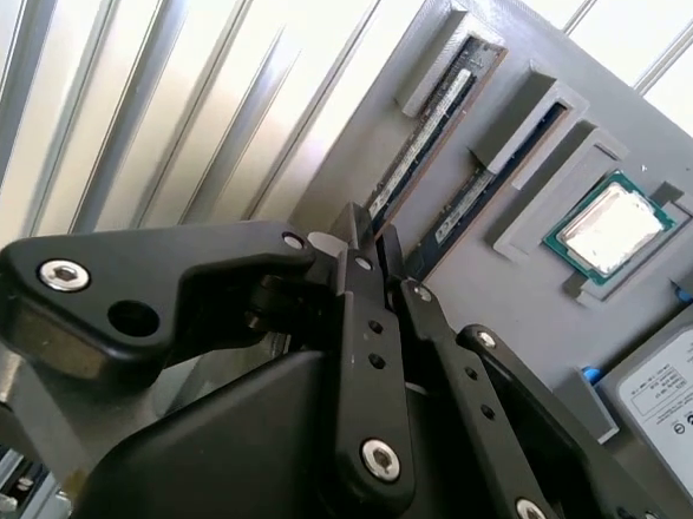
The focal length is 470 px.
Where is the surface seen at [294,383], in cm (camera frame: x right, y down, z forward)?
(-0.9, 2.1, 7.8)

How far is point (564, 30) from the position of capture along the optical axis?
0.536 ft

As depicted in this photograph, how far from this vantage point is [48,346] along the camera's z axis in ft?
0.201

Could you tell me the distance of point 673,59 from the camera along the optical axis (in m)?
0.170

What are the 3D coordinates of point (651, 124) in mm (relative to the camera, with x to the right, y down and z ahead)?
(115, -51, 175)

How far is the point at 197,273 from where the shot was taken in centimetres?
8.4

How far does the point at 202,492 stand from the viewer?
55 millimetres

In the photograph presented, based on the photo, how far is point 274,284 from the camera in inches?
4.21

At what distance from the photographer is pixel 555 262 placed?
8.08 inches

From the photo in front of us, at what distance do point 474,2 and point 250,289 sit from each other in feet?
0.410

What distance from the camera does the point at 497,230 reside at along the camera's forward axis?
19.2 cm

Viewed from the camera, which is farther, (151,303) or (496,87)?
(496,87)

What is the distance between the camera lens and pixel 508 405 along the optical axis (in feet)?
0.343

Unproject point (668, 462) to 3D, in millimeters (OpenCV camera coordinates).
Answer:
(129, 81, 186)

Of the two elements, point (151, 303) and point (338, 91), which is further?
point (338, 91)

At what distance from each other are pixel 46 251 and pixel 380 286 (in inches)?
2.97

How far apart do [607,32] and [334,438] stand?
0.572ft

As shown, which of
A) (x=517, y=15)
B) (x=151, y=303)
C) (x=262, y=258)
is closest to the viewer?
(x=151, y=303)

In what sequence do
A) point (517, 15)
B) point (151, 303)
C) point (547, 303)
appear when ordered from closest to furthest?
point (151, 303), point (517, 15), point (547, 303)

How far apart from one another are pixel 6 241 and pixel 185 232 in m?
0.164

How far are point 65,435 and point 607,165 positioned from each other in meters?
0.185

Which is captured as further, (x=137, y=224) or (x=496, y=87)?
(x=137, y=224)

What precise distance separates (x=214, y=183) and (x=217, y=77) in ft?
0.137
